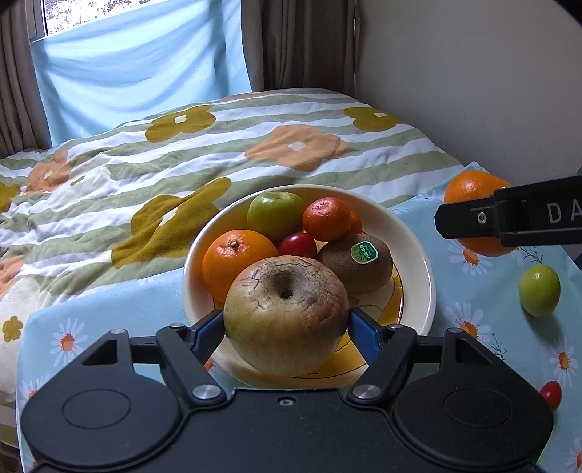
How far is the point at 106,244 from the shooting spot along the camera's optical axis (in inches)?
20.31

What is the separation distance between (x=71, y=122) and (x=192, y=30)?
0.786m

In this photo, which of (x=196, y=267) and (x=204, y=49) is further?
(x=204, y=49)

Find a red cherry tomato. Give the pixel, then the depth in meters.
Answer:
(297, 246), 0.210 meters

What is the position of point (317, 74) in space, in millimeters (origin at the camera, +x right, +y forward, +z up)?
(162, 1197, 932)

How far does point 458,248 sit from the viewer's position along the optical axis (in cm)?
26.2

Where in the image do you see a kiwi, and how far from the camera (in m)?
(358, 262), 0.199 m

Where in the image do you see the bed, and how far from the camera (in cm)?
(182, 164), 69.5 cm

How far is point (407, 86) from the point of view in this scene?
0.912m

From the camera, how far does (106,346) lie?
80 millimetres

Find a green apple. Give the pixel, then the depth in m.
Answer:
(275, 215), 0.220 m

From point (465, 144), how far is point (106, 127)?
64.86 inches

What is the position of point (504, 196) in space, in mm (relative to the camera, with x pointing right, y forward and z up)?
(69, 64, 18)

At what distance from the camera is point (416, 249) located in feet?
0.712

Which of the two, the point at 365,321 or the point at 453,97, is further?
the point at 453,97

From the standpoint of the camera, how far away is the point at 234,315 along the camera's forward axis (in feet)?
0.428

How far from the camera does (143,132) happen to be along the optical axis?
2.700ft

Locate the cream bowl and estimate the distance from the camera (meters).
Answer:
[429, 287], 0.191 meters

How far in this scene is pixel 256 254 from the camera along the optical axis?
0.192 meters

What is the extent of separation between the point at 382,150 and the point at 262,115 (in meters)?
0.440

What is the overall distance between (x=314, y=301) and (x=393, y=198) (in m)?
0.523

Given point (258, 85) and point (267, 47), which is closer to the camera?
point (267, 47)

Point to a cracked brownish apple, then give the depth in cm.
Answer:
(286, 313), 12.5 cm
